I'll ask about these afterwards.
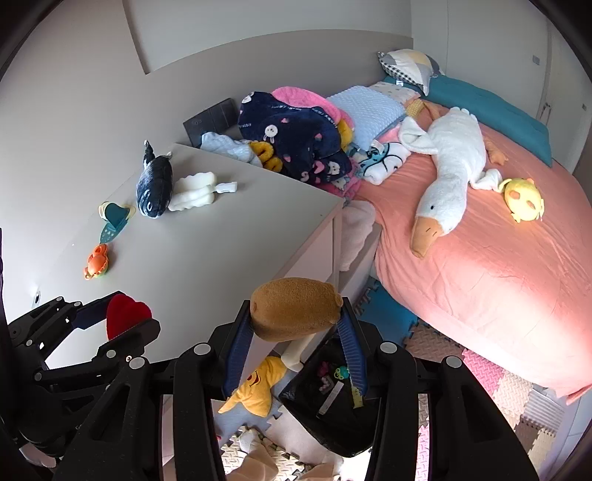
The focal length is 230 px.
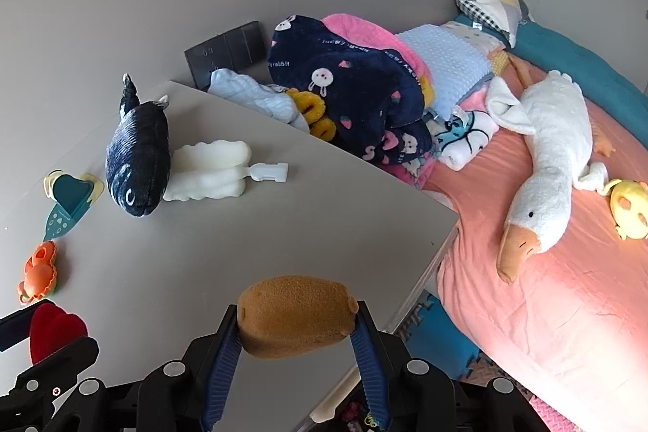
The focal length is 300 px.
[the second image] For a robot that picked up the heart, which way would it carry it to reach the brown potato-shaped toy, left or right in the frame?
Right
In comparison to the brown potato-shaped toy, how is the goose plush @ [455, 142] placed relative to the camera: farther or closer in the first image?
Farther
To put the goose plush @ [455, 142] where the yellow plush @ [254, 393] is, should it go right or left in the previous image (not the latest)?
Left
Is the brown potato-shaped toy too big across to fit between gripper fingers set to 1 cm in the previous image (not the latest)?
Yes
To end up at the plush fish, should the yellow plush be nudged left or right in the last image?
Left
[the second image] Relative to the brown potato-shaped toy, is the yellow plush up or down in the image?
Up
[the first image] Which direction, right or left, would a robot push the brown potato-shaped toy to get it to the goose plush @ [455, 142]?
Right
